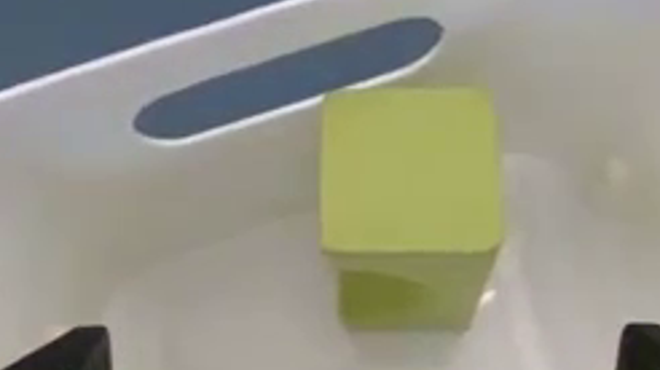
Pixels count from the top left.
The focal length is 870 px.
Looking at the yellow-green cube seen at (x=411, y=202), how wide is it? Maybe 2.9 centimetres.
